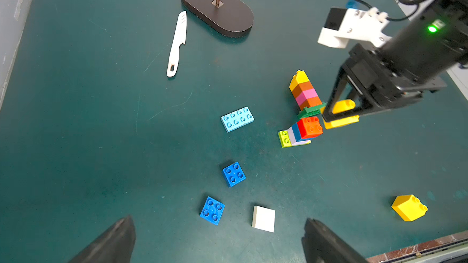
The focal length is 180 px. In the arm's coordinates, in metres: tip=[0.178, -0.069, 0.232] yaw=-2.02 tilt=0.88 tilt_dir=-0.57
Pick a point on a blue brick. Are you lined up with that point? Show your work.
Blue brick: at (212, 211)
Where the gripper would land if it went straight down: (200, 217)
Gap right in the picture ≈ 0.019 m
Gap up in the picture ≈ 0.008 m
Picture right, in the arm's axes = (cos(yaw), sin(yaw)) = (cos(-2.02), sin(-2.02)) = (-0.434, -0.901)
Picture up, in the arm's axes = (-sin(yaw), cos(yaw)) = (0.901, -0.434)
Move = gap right × picture right + gap up × picture up = 0.019 × (-0.434, -0.901) + 0.008 × (0.901, -0.434) = (-0.001, -0.021) m
Target = tip + move = (0.178, -0.069) + (-0.001, -0.021) = (0.177, -0.090) m
Length of the move = √((-0.001)² + (-0.021)²) = 0.021 m
Lined up (within 0.02 m)? 0.021 ≥ 0.02, so no
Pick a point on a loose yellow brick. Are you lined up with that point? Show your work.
Loose yellow brick: at (409, 208)
Where the gripper would land if it went straight down: (200, 217)
Gap right in the picture ≈ 0.386 m
Gap up in the picture ≈ 0.013 m
Picture right, in the arm's axes = (cos(yaw), sin(yaw)) = (cos(-2.02), sin(-2.02)) = (-0.434, -0.901)
Picture up, in the arm's axes = (-sin(yaw), cos(yaw)) = (0.901, -0.434)
Move = gap right × picture right + gap up × picture up = 0.386 × (-0.434, -0.901) + 0.013 × (0.901, -0.434) = (-0.156, -0.353) m
Target = tip + move = (0.178, -0.069) + (-0.156, -0.353) = (0.022, -0.422) m
Length of the move = √((-0.156)² + (-0.353)²) = 0.386 m
Lined up (within 0.02 m)? 0.386 ≥ 0.02, so no
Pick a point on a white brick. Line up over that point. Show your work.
White brick: at (263, 218)
Where the gripper would land if it went straight down: (200, 217)
Gap right in the picture ≈ 0.105 m
Gap up in the picture ≈ -0.003 m
Picture right, in the arm's axes = (cos(yaw), sin(yaw)) = (cos(-2.02), sin(-2.02)) = (-0.434, -0.901)
Picture up, in the arm's axes = (-sin(yaw), cos(yaw)) = (0.901, -0.434)
Move = gap right × picture right + gap up × picture up = 0.105 × (-0.434, -0.901) + (-0.003) × (0.901, -0.434) = (-0.048, -0.093) m
Target = tip + move = (0.178, -0.069) + (-0.048, -0.093) = (0.130, -0.162) m
Length of the move = √((-0.048)² + (-0.093)²) = 0.105 m
Lined up before the move (within 0.02 m)? 0.105 ≥ 0.02, so no
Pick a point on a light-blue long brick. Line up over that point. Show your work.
Light-blue long brick: at (237, 119)
Where the gripper would land if it went straight down: (200, 217)
Gap right in the picture ≈ 0.068 m
Gap up in the picture ≈ 0.172 m
Picture right, in the arm's axes = (cos(yaw), sin(yaw)) = (cos(-2.02), sin(-2.02)) = (-0.434, -0.901)
Picture up, in the arm's axes = (-sin(yaw), cos(yaw)) = (0.901, -0.434)
Move = gap right × picture right + gap up × picture up = 0.068 × (-0.434, -0.901) + 0.172 × (0.901, -0.434) = (0.125, -0.136) m
Target = tip + move = (0.178, -0.069) + (0.125, -0.136) = (0.303, -0.205) m
Length of the move = √(0.125² + (-0.136)²) = 0.185 m
Lined up before the move (within 0.02 m)? 0.185 ≥ 0.02, so no
